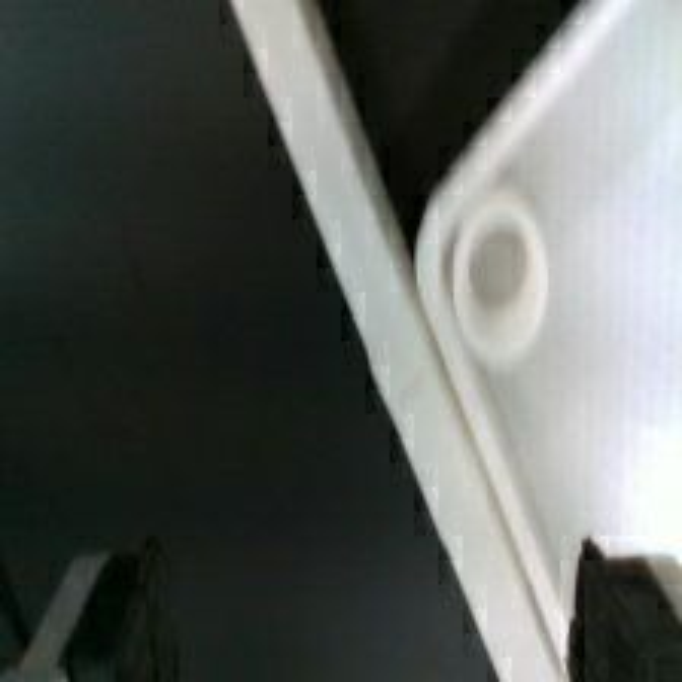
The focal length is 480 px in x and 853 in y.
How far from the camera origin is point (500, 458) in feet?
0.628

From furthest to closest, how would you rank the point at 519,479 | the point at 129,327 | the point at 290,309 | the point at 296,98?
the point at 129,327 → the point at 290,309 → the point at 519,479 → the point at 296,98

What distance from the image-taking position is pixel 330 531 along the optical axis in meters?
0.247

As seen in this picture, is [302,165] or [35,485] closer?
[302,165]

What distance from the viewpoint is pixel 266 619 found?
266 mm

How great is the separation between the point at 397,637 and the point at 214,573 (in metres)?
0.103

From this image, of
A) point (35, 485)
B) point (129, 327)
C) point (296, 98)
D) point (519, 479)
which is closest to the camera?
point (296, 98)

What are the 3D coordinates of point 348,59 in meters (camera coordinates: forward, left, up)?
(0.205, -0.001, 0.066)

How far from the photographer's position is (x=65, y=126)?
24.5 centimetres

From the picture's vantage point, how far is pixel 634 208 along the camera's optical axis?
18.6cm

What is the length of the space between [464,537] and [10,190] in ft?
0.835

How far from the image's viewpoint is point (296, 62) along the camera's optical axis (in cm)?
18.2

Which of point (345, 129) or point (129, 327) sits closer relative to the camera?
point (345, 129)

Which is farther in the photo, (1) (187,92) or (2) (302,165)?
(1) (187,92)

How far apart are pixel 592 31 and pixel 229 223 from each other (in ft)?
0.514

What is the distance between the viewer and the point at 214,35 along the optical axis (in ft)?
0.714

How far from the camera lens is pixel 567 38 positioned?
161 mm

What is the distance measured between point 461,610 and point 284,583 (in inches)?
3.64

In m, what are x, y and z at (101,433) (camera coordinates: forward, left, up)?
(0.272, 0.137, -0.031)

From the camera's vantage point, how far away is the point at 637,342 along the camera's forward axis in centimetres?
19.4

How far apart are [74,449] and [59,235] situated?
0.231 ft

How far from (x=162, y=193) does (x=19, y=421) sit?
0.132 m

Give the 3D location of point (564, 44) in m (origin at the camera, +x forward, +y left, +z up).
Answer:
(0.161, -0.073, 0.055)
